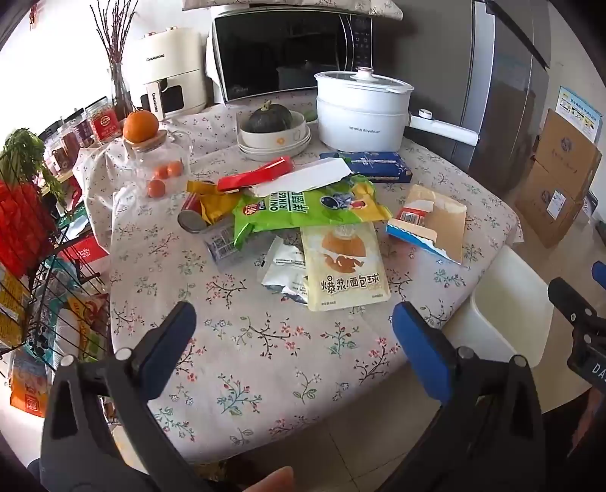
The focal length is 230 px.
Where along the depth axis is the spot at (305,172), counting from the camera (mm)? Reply in plain English.
Somewhere near 288 mm.
What's the range from the camera to the spot at (462,99) (mm)? Reply in plain English.
The camera is 448 mm from the spot at (462,99).
I want to know how far the spot at (476,311) is from the camera. (Unit: mm) Reply in plain English.
Looks like 274 mm.
Is it the case that the spot at (237,287) is closer to the camera than the spot at (359,146)? Reply YES or NO.
YES.
what is distance of the spot at (285,122) to the camera
(Unit: mm) Reply in plain English.
Around 460 mm.
